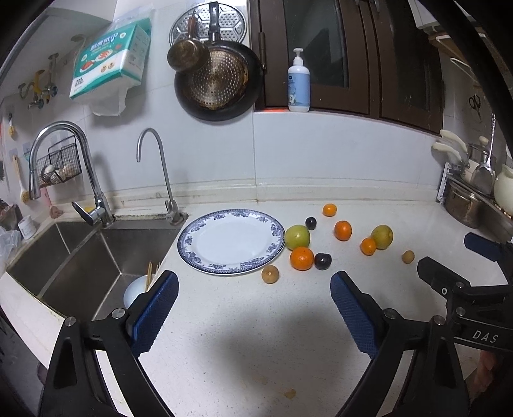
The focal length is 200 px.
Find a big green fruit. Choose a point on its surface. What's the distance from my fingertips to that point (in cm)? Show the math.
Where the fingertips would meet: at (253, 269), depth ≈ 13.1 cm
Big green fruit: at (296, 235), depth ≈ 34.3 cm
Ahead = object depth − fingertip depth = 34.3 − 13.1 = 21.2 cm
Right of the fingertips ≈ 7.6 cm
Down from the fingertips ≈ -0.4 cm
Distance = √(ahead² + right² + down²) = √(21.2² + 7.6² + (-0.4)²) = 22.5 cm
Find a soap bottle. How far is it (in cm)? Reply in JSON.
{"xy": [298, 72], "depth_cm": 39.4}
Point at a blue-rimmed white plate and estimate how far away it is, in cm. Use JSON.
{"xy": [234, 241], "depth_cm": 39.9}
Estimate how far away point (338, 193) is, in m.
0.541
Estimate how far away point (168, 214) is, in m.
0.465
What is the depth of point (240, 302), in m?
0.269
